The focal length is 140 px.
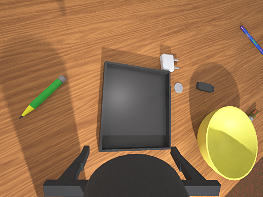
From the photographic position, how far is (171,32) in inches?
13.36

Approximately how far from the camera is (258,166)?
1.673m

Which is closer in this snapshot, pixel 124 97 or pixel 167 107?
pixel 124 97

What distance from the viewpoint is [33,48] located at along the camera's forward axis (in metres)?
0.235

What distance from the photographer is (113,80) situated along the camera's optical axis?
0.273 metres

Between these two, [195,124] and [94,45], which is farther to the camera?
[195,124]

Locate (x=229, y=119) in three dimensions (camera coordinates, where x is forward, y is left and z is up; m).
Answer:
(0.333, -0.230, -0.048)

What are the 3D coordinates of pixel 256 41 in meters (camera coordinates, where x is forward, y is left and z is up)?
(0.450, -0.394, 0.181)

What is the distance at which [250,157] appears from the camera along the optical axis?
0.309 m

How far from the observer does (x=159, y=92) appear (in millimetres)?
304

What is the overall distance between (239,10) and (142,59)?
0.393 m

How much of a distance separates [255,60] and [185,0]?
0.285 m

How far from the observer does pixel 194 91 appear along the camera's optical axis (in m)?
0.340

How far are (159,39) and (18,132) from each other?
326 mm

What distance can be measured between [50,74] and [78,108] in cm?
7.6

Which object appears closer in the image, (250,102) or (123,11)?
(123,11)

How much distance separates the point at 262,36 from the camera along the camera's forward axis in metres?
0.466
